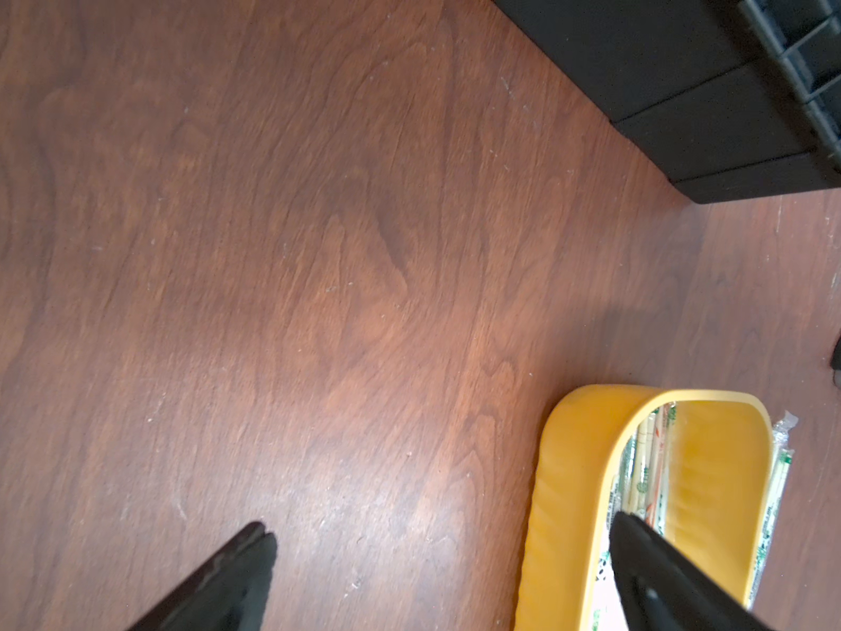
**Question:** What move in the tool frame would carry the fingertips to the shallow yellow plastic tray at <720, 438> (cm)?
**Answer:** It's 20.2 centimetres right, 10.2 centimetres down and 13.7 centimetres forward in the gripper's frame.

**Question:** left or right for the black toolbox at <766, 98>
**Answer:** Hmm, right.

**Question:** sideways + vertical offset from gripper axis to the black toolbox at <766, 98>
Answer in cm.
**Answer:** The in-plane displacement from the gripper axis to the black toolbox at <766, 98> amounts to 15.3 centimetres right and 10.1 centimetres up.

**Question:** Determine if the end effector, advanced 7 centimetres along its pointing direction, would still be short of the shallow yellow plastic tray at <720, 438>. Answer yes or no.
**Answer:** Yes

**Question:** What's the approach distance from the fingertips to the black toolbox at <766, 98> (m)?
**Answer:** About 0.135 metres.

